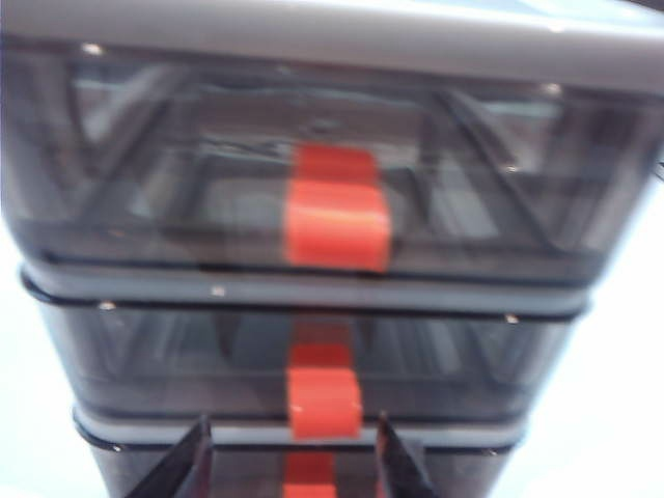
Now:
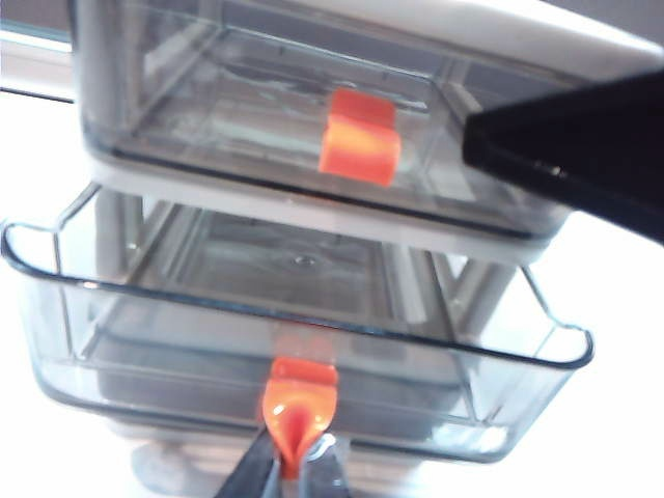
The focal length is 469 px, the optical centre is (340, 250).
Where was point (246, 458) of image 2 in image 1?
on the gripper
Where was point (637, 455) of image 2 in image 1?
out of view
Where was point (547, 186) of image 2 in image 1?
moved
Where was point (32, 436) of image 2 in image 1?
out of view
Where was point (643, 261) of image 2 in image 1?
out of view
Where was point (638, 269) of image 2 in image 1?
out of view
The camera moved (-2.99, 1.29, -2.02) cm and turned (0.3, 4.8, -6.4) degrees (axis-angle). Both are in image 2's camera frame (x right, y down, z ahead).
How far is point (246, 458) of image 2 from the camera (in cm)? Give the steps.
In image 1: it moves with the camera, so can't triangulate
Estimated depth ≈ 8.3 cm
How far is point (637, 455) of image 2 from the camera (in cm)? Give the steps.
In image 1: out of view, so can't triangulate
Estimated depth ≈ 21.8 cm
